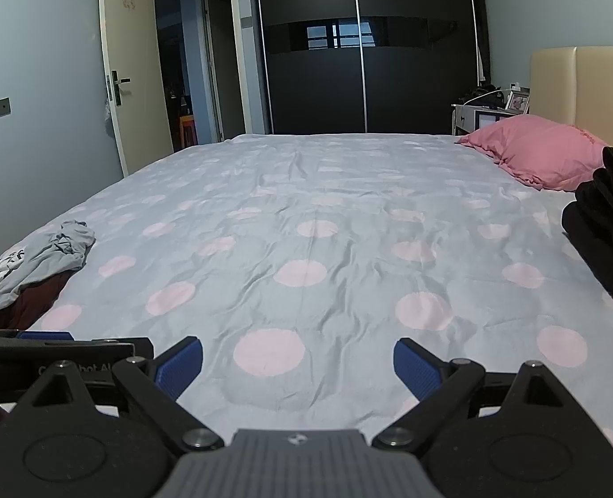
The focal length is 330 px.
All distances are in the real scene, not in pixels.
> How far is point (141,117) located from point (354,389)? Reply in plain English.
That's roughly 2.6 m.
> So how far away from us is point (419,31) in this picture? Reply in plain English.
2.1 m from the camera.
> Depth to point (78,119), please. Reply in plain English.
Somewhere near 1.6 m.
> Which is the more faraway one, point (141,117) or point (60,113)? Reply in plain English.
Farther: point (141,117)
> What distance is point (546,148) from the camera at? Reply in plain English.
It's about 0.8 m away.
